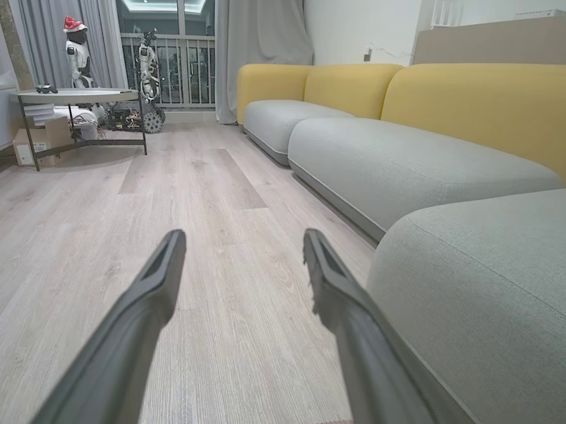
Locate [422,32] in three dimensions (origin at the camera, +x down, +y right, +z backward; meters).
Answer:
(-1.152, 0.890, -1.912)

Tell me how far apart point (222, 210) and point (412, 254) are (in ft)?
3.044

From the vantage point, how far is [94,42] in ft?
9.171

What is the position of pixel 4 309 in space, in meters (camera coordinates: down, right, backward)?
(0.272, -0.760, -0.717)

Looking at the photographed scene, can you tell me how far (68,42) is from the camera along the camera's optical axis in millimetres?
2436

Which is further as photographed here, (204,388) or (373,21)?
(373,21)

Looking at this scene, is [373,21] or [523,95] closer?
[523,95]

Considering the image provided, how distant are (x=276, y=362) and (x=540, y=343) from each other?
0.475 meters

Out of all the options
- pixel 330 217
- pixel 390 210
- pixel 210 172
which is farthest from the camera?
pixel 210 172

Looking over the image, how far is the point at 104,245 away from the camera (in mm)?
1026

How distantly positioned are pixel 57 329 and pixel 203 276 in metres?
0.404

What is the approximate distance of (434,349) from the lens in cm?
54.5

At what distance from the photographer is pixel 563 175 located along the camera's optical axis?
1046 millimetres

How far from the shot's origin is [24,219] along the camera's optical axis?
1147mm

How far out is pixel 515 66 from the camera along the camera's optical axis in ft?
4.026

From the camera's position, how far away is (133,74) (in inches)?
126.74

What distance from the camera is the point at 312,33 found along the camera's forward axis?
3302 millimetres

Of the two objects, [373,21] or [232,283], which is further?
[373,21]

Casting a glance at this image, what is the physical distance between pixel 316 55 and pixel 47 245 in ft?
10.385

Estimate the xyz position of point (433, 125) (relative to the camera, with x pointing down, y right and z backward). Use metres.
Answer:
(-0.442, 0.760, -1.551)

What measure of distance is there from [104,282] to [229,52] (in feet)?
10.372

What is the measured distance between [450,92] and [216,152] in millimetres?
1567

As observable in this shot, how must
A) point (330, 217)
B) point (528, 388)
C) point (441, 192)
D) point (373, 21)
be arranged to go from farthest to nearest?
point (373, 21), point (330, 217), point (441, 192), point (528, 388)
